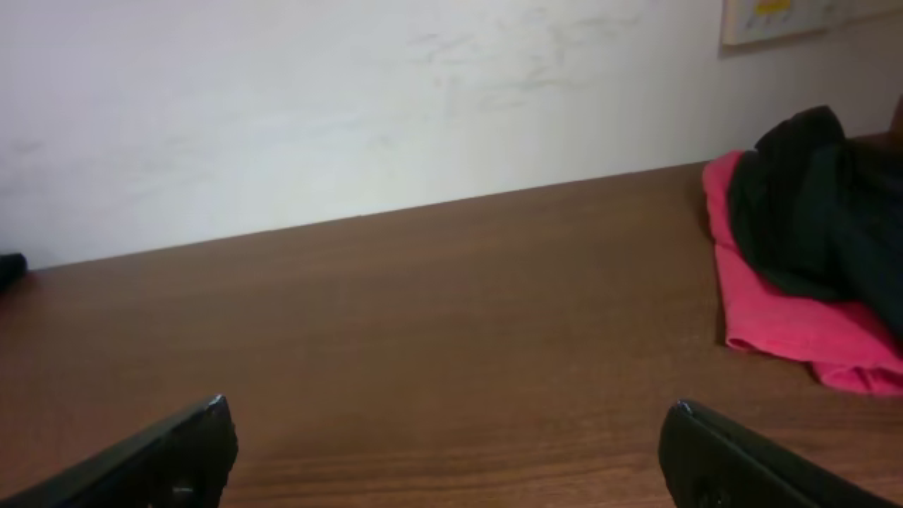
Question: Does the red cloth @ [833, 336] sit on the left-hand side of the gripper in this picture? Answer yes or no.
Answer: no

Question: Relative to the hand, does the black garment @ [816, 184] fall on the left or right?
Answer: right

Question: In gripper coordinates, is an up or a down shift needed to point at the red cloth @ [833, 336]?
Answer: down

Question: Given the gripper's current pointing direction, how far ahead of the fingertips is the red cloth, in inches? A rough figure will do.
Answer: 7 in

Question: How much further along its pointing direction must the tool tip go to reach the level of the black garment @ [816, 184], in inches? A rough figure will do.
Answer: 12 in

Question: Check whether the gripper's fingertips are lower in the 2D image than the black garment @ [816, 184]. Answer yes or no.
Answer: yes

